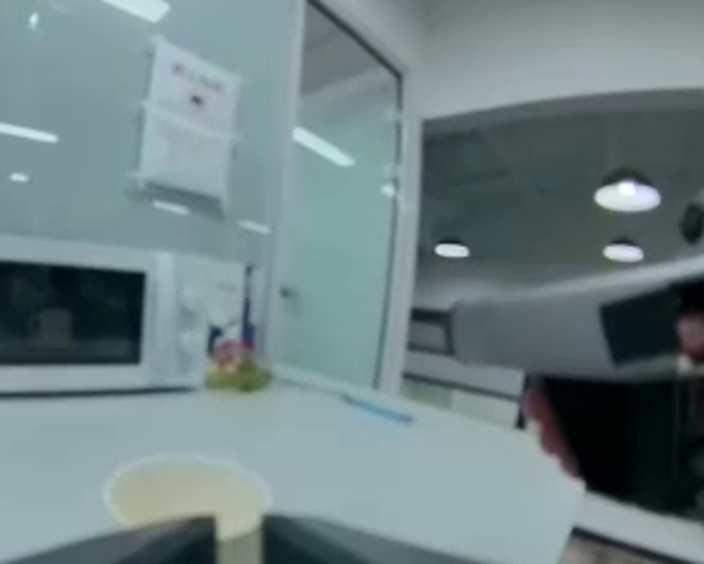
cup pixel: (184, 494)
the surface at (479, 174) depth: 6.04 m
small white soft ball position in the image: not found
